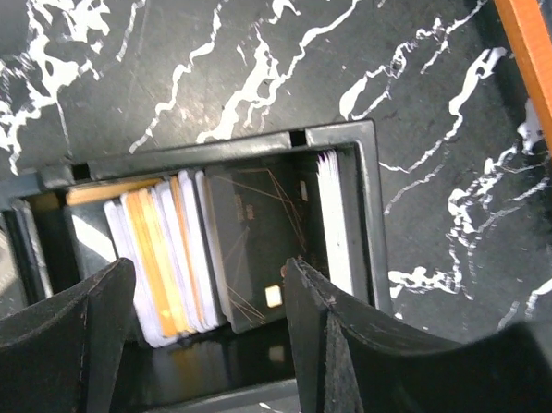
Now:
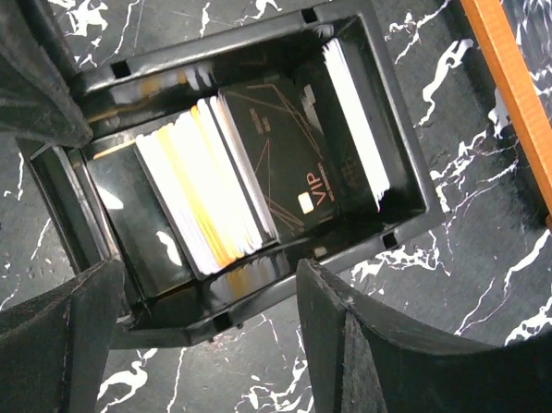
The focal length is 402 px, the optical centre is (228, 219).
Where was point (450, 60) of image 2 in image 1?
[480, 70]
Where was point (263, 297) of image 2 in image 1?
moved
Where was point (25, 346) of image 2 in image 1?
on the gripper
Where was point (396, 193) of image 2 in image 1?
moved
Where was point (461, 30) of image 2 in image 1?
[493, 38]
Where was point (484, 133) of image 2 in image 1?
[513, 149]
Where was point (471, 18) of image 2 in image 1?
[506, 25]
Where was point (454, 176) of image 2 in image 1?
[479, 195]
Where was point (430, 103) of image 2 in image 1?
[457, 117]
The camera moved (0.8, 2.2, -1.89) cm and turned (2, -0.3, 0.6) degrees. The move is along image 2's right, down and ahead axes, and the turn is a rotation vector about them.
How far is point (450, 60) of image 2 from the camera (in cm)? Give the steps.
Match in image 1: (480, 70)
Lens distortion: small
Corrected for the turn = (480, 70) rotated by (-2, 0.3, -0.6) degrees = (478, 83)
Disparity in x = 478 - 450 = 28 px
Pixels from centre = 478 - 228 = 250 px
Depth = (focal length × move right - pixels from centre × move ahead) / disparity = (402 × 0.8 - 250 × (-1.89)) / 28 = (321.6 - (-472.5)) / 28 = 794.1 / 28 = 28.4 cm
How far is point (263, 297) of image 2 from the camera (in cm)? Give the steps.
Match in image 1: it moved, so can't triangulate
Depth by eye ≈ 18.1 cm
